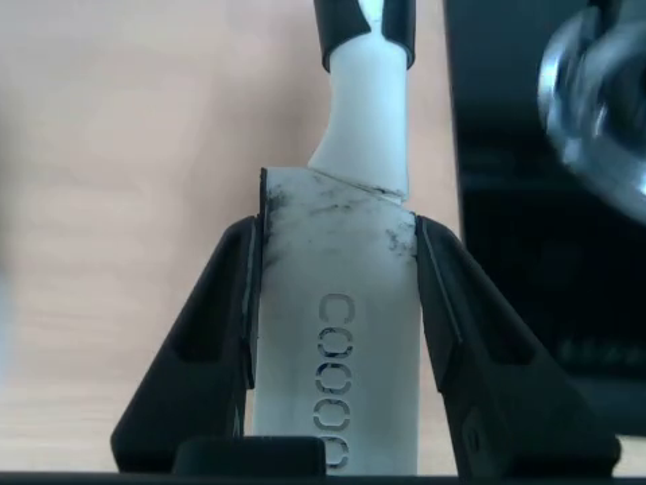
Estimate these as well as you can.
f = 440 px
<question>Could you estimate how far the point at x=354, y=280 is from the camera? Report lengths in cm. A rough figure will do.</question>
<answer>approximately 12 centimetres</answer>
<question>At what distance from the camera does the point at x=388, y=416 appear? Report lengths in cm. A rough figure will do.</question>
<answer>approximately 12 centimetres</answer>
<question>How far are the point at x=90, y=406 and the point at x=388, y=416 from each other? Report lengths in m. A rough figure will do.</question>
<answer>approximately 0.26 metres</answer>
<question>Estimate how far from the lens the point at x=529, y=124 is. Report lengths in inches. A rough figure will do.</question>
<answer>approximately 16 inches</answer>
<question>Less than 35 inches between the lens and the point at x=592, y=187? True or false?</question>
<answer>true</answer>
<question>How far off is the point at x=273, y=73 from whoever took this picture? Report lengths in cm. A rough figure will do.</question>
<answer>approximately 43 centimetres</answer>
